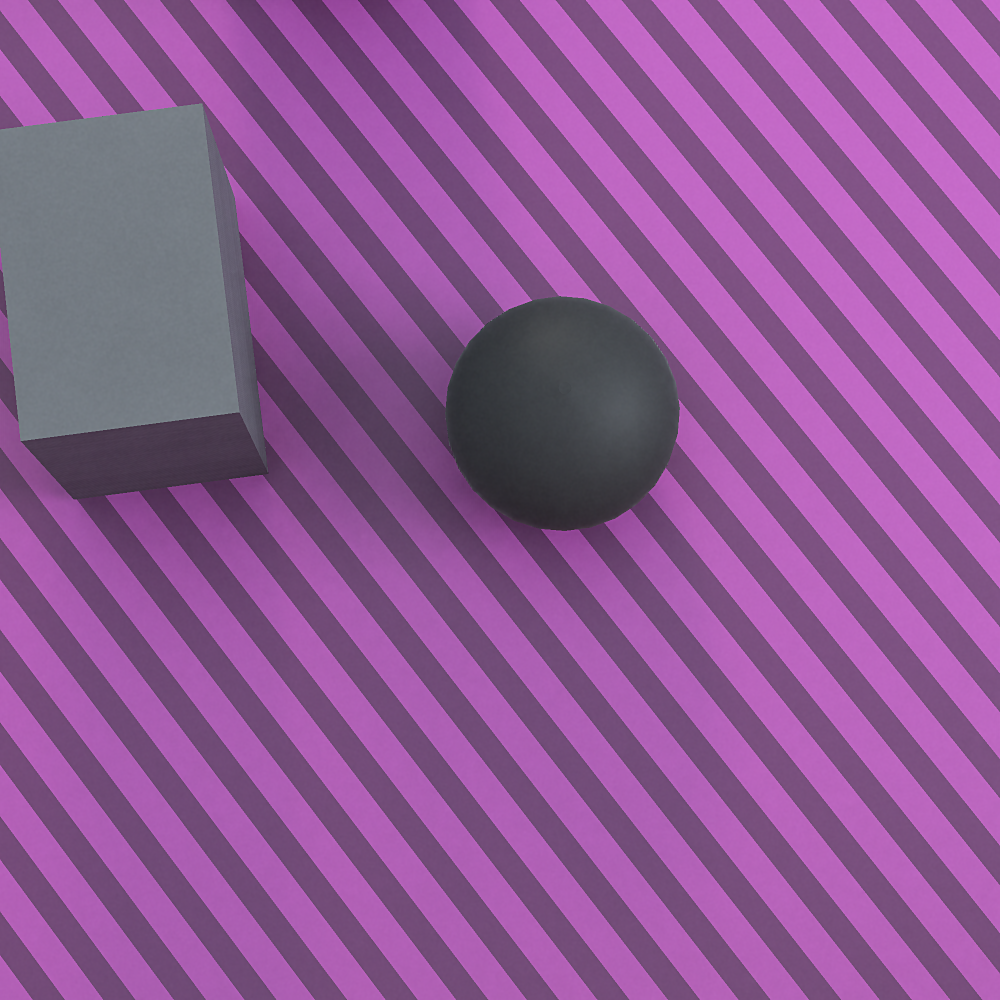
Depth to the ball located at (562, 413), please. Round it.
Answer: 0.46 meters.
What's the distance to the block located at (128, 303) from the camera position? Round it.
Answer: 0.45 meters.
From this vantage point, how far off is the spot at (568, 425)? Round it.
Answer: 0.46 meters.
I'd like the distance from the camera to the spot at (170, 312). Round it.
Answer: 0.45 meters.
